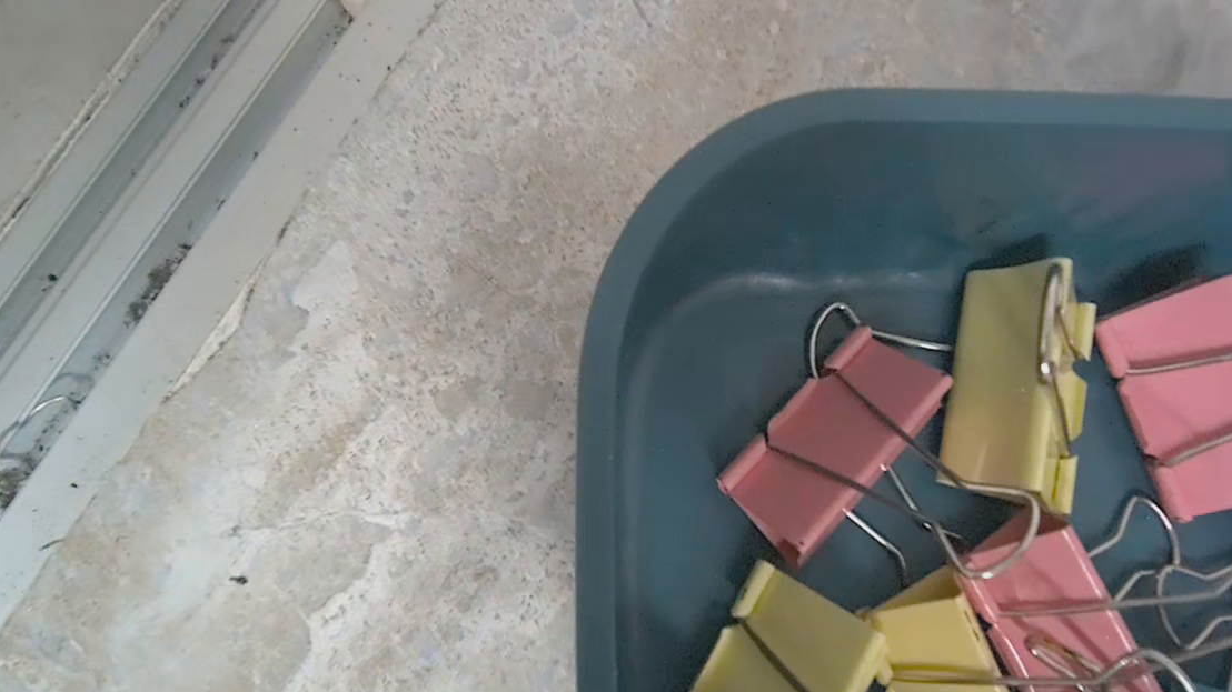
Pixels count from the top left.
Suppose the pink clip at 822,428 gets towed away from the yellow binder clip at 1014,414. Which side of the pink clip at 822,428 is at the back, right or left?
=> right
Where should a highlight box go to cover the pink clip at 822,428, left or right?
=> right
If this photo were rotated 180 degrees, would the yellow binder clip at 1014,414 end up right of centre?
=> no
